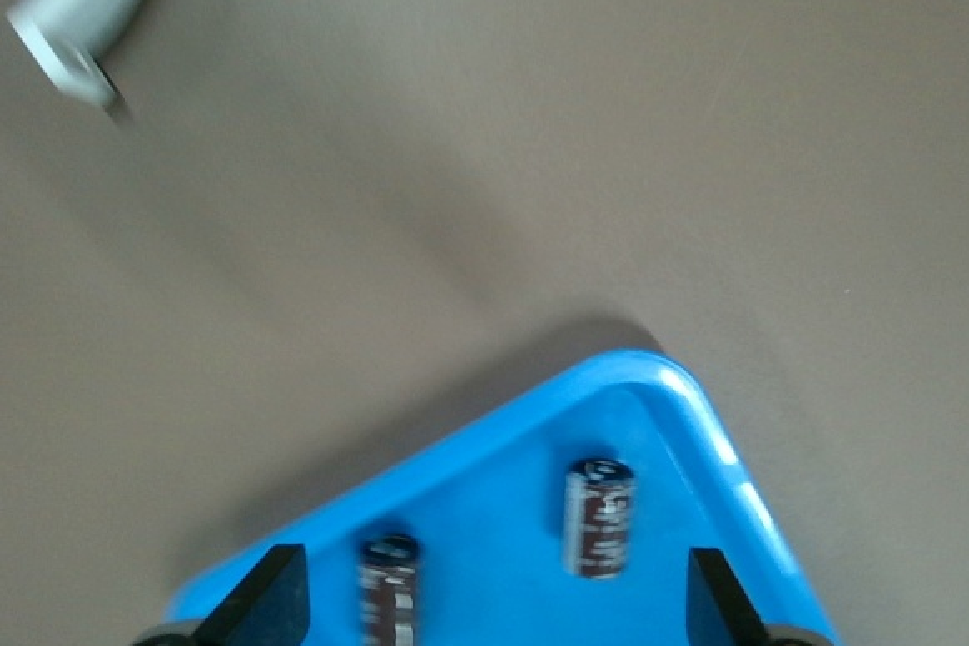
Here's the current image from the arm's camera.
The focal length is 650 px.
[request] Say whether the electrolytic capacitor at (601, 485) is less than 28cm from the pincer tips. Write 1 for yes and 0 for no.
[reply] 1
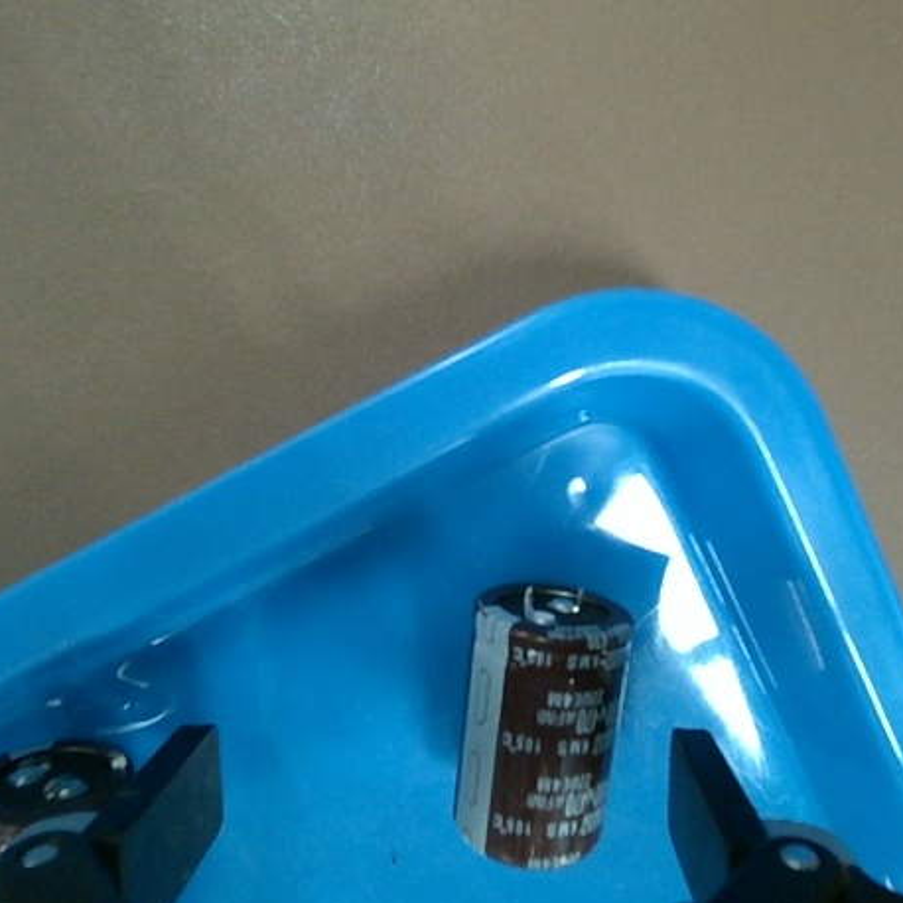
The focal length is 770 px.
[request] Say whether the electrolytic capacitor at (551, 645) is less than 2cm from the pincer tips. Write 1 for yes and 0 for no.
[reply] 0
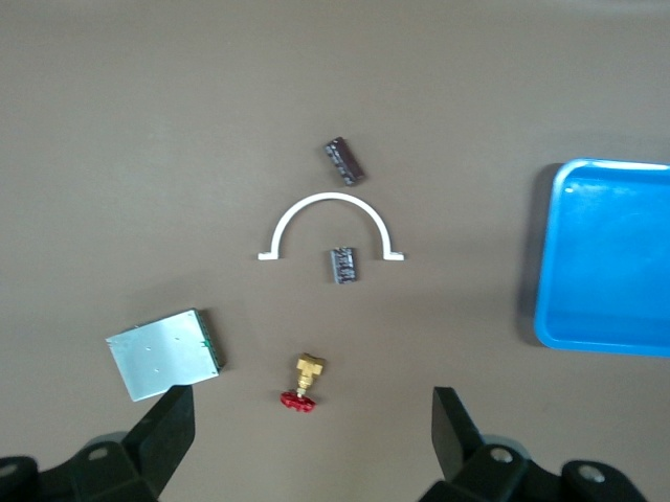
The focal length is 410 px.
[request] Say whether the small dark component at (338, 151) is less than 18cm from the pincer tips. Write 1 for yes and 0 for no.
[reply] 0
